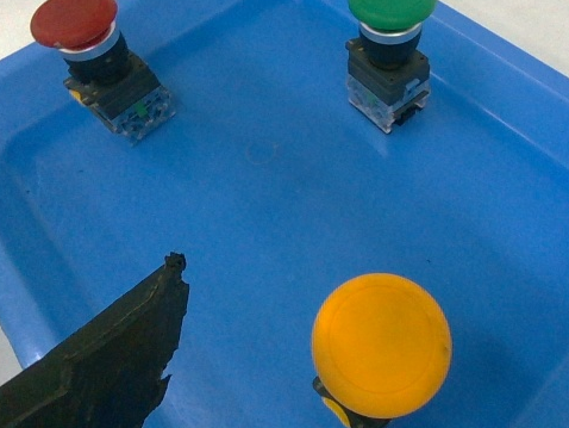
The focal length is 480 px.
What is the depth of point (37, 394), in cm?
6.3
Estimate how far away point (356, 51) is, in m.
0.233
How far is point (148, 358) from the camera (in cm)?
8.5
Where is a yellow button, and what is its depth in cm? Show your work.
Pixel: (381, 345)
Edge pixels: (339, 288), (418, 410)
Apparent size = √((418 - 339)² + (410 - 288)²) = 145 px
True size ≈ 3.7 cm
Depth = focal length × true size / apparent size = 480 × 3.7 / 145 = 12.2 cm
